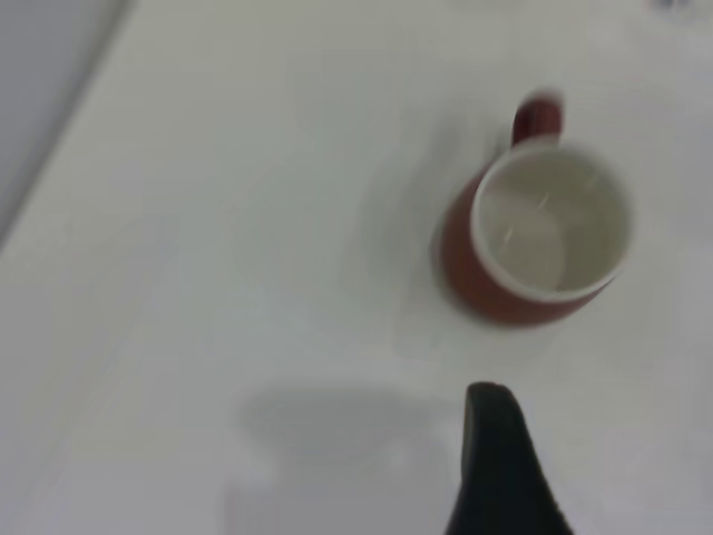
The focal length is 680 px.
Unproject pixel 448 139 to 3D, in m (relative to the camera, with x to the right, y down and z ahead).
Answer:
(0.058, -0.094, 0.470)

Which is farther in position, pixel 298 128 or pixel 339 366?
pixel 298 128

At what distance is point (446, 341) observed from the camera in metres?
0.44

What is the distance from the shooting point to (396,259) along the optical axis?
1.480 ft

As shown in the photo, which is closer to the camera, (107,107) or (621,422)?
(621,422)

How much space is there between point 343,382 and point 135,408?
0.13m

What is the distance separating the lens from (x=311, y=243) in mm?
456

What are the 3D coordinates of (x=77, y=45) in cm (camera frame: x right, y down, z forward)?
(-20.4, -16.5, 49.2)

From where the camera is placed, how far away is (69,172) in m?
0.47

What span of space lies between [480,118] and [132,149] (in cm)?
24.0

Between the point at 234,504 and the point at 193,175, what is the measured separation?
0.22m

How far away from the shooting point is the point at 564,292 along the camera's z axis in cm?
35.6

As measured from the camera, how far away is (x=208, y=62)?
1.577ft

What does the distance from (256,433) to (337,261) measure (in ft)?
0.40

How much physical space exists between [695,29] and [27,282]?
490 mm

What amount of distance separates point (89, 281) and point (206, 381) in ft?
0.34

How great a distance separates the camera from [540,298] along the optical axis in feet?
1.16

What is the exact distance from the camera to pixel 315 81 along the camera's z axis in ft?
1.57

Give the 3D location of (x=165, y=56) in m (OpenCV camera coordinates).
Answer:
(-0.139, -0.154, 0.482)

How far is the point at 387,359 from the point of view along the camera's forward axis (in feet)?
1.45
